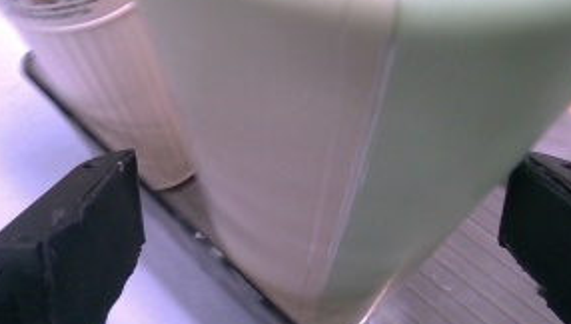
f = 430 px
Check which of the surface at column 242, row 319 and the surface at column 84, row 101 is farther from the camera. The surface at column 242, row 319
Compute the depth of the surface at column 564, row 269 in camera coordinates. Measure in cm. 7.9 cm
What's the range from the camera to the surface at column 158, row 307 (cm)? 20.2 cm
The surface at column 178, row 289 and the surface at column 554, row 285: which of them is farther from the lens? The surface at column 178, row 289
